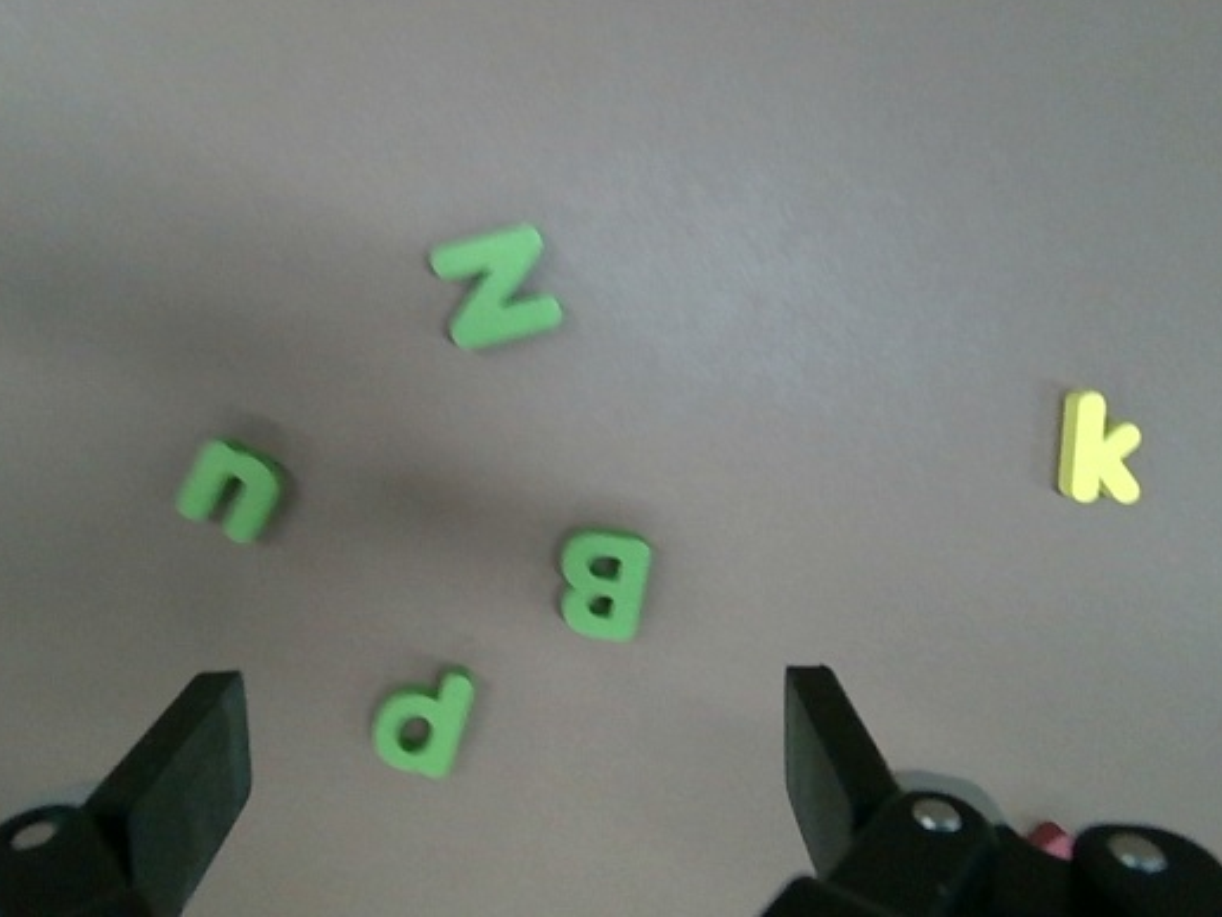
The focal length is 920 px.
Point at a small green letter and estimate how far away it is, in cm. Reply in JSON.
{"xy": [607, 562], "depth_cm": 27.2}
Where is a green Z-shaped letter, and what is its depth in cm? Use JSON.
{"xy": [491, 318], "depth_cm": 25.8}
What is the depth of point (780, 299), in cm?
27.0
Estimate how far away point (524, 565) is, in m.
0.272
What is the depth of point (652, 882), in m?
0.283
